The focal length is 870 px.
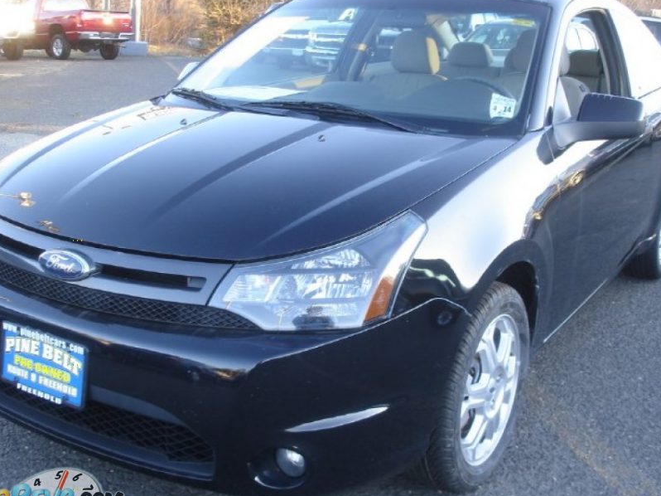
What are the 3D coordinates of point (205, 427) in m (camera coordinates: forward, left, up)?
(2.29, 0.33, -0.47)

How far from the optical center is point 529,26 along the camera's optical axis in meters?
3.58

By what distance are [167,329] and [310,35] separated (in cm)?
217

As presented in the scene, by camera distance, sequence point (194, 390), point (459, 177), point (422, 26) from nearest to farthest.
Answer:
point (194, 390)
point (459, 177)
point (422, 26)

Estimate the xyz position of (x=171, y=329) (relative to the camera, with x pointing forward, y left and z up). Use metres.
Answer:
(2.30, 0.42, -0.22)

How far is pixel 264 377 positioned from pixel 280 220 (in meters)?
0.48

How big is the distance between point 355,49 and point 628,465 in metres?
2.05

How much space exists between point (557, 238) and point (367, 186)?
2.85 ft

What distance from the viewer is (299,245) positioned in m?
2.39

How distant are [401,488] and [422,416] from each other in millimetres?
494

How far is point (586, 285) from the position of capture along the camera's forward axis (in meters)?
3.71

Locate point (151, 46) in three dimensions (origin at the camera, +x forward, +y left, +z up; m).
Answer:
(28.79, 5.96, 6.70)

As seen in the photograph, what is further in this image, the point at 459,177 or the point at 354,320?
the point at 459,177

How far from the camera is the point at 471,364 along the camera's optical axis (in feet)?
8.79

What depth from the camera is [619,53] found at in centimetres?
422

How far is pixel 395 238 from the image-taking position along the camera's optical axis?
7.91 ft

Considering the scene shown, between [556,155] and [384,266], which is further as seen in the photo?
[556,155]

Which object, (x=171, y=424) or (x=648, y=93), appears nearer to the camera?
(x=171, y=424)

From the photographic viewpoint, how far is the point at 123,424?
2.45 metres

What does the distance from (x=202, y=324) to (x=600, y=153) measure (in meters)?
1.96

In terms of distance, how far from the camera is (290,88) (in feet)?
12.1

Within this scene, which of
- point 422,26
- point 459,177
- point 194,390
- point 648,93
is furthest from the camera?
point 648,93

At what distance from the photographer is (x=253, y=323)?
229 centimetres
